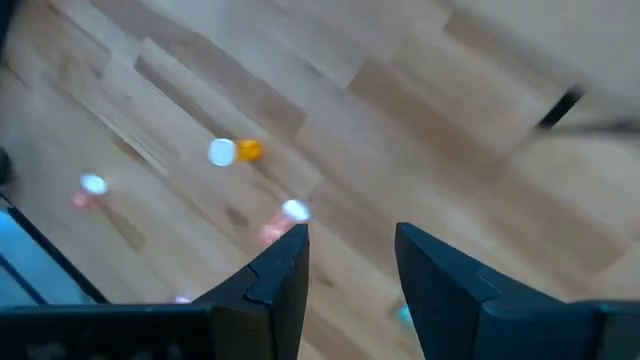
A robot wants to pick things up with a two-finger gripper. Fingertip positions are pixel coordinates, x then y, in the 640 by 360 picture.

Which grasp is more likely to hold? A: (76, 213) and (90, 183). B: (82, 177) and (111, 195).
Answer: B

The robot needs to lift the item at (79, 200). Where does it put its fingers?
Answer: [[74, 208], [106, 172]]

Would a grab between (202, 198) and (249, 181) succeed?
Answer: No

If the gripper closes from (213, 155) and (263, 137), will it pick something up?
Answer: Yes

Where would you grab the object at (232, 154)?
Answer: [[238, 178], [240, 122]]

